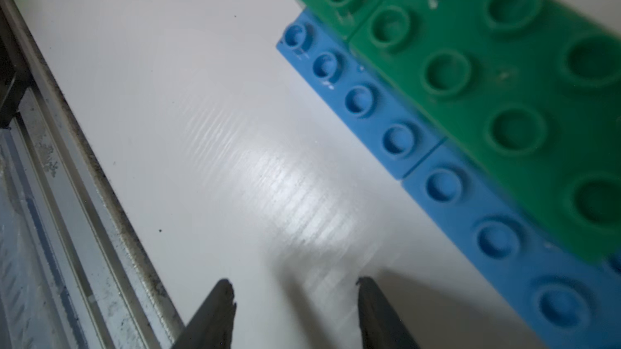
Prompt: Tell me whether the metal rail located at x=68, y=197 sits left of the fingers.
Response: yes

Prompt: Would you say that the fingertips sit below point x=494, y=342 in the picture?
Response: no

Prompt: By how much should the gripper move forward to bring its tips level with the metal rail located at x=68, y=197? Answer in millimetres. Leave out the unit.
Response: 86

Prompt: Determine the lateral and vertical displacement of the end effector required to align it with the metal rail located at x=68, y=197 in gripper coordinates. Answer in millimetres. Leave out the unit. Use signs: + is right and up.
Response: (-148, -26)

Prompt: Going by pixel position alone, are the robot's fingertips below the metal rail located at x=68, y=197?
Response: yes

